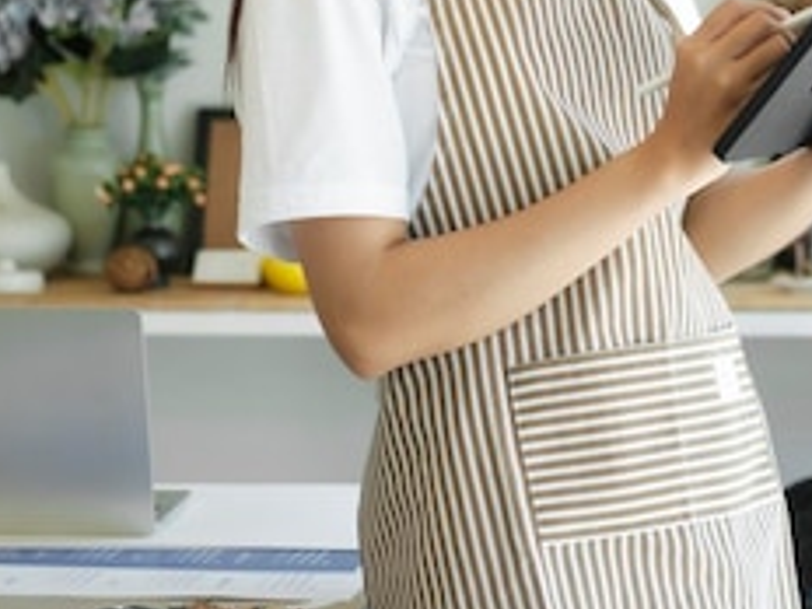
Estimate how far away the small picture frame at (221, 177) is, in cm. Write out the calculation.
Edge pixels: (218, 106), (218, 249)
Physical span ≈ 23.2 cm
Span in pixels = 249 − 106 = 143 px
Focal length ≈ 2850 px
Depth = focal length × physical span / span in pixels = 2850 × 23.2 / 143 = 462.4 cm
